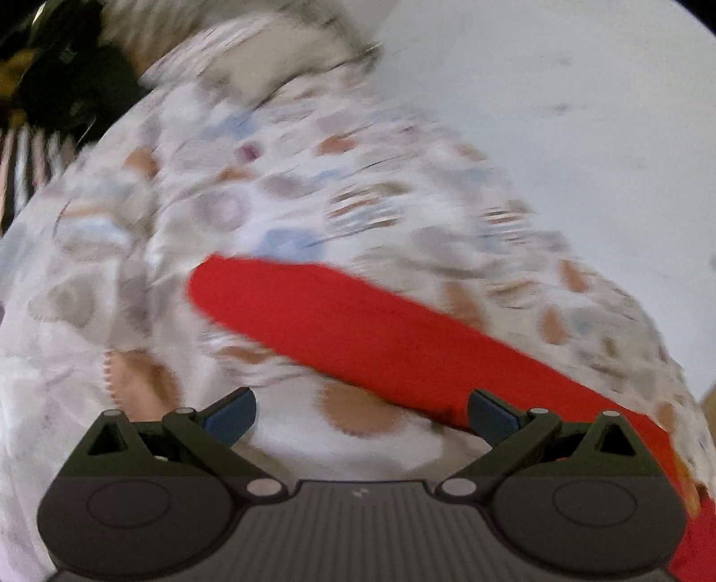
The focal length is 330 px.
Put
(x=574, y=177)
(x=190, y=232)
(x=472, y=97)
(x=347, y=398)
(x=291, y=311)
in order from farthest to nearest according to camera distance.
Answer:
(x=472, y=97) → (x=574, y=177) → (x=190, y=232) → (x=291, y=311) → (x=347, y=398)

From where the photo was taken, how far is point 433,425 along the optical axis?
0.589 ft

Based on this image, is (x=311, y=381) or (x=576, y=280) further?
(x=576, y=280)

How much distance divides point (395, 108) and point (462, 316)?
487 millimetres

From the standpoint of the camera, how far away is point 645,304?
101.3cm

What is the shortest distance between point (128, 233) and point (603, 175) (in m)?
1.484

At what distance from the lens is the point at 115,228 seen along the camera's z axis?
212 mm

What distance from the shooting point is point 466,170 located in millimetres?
521

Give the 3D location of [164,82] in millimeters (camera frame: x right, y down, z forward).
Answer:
(-351, -403, 405)

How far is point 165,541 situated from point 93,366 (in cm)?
14.2

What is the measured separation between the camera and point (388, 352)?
0.211 m

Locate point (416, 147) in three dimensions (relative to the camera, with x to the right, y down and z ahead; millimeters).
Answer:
(88, -262, 483)

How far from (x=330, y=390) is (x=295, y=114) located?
0.455m

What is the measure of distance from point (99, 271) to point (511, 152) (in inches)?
56.61

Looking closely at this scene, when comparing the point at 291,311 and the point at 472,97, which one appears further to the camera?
the point at 472,97

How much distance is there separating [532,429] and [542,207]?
137.6 cm

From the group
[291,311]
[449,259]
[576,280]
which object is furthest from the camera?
[576,280]

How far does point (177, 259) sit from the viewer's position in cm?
23.6

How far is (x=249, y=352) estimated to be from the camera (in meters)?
0.188

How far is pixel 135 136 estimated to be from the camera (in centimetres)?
31.6

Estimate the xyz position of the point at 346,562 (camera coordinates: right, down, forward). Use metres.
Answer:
(-0.002, 0.038, 0.039)

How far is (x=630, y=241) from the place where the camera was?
3.288 ft
